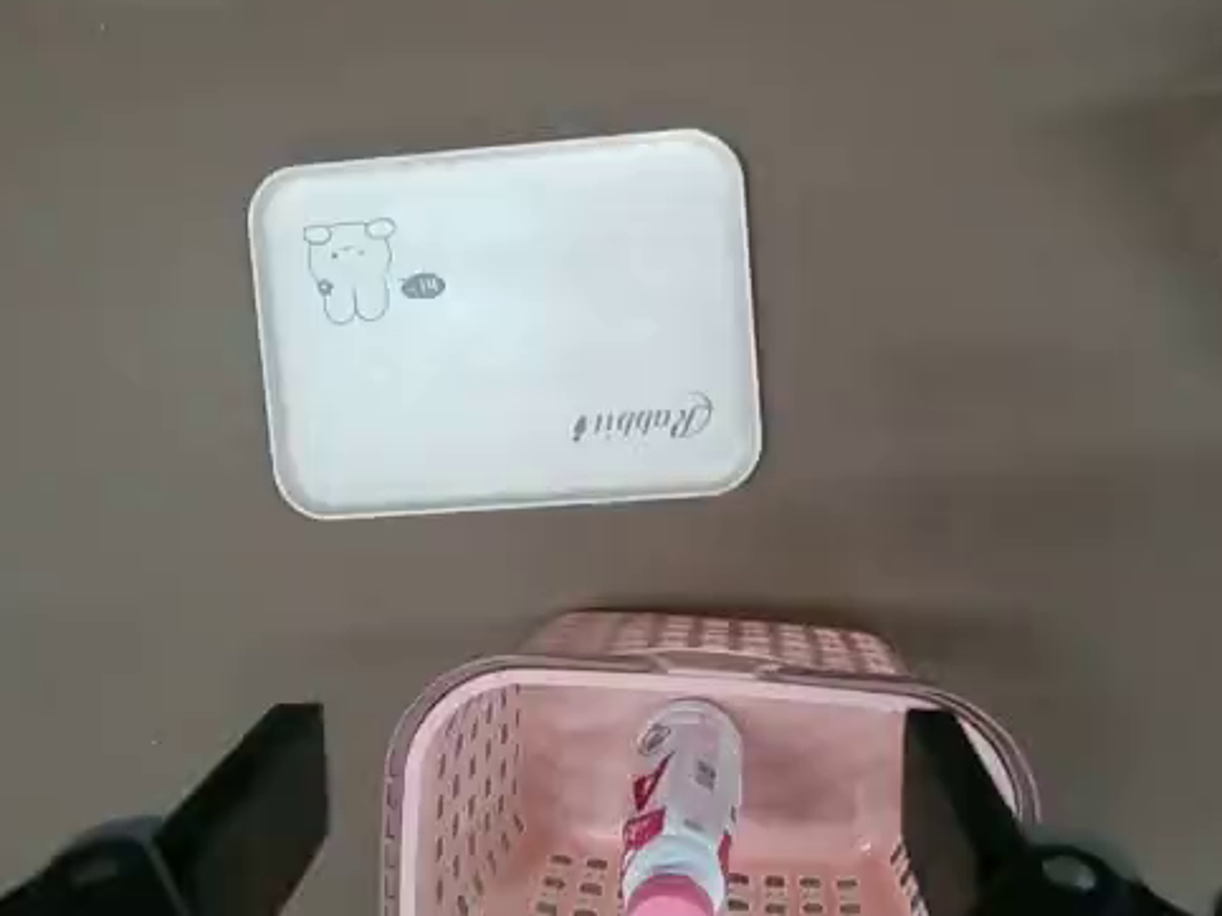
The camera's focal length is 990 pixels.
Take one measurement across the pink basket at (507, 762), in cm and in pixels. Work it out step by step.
Real size: about 29.7 cm
Opposite edges: (385, 804), (1036, 804)
Size in the image = 1036 - 385 = 651 px
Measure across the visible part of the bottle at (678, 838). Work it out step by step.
Real size: about 4.9 cm
Opposite edges: (626, 831), (729, 846)
Size in the image = sqrt((729 - 626)^2 + (846 - 831)^2) = 104 px
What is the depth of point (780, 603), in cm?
61.3
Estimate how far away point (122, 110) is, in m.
0.622
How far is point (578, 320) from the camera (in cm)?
60.9
